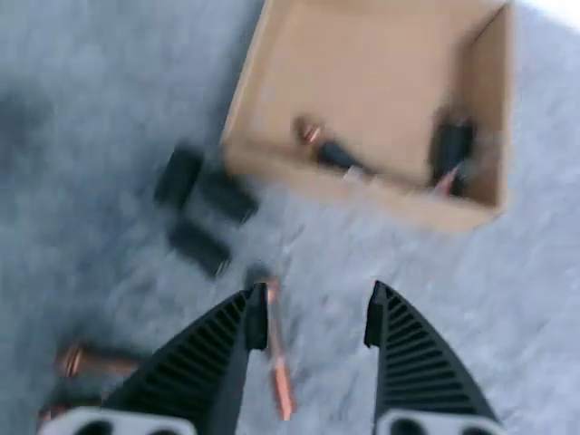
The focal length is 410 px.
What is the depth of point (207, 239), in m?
0.23
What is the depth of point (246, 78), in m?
0.22
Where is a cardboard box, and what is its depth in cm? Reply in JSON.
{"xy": [375, 67], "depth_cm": 29.1}
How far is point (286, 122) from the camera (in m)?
0.27
